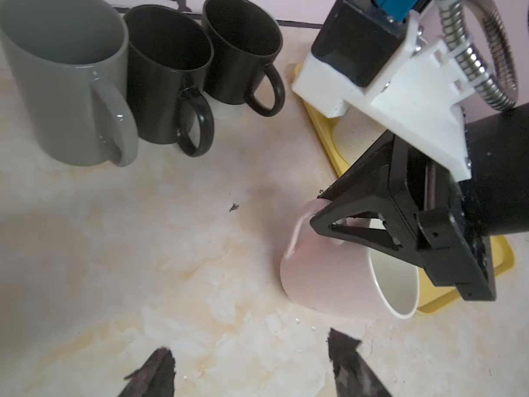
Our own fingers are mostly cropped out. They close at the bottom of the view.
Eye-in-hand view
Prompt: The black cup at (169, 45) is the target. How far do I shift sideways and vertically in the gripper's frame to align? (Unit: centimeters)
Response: left: 7.9 centimeters / up: 8.5 centimeters

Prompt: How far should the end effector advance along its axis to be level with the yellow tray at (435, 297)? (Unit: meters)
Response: about 0.213 meters

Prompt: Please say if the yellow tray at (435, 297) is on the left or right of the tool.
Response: right

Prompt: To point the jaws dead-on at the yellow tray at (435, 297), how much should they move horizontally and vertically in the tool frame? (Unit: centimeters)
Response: right: 23.6 centimeters / down: 18.2 centimeters

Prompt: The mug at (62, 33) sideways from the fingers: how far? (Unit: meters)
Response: left: 0.151 meters

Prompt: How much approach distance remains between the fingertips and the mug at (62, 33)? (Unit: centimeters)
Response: about 20.8 centimeters

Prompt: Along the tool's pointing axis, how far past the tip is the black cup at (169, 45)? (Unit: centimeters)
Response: about 27.1 centimeters

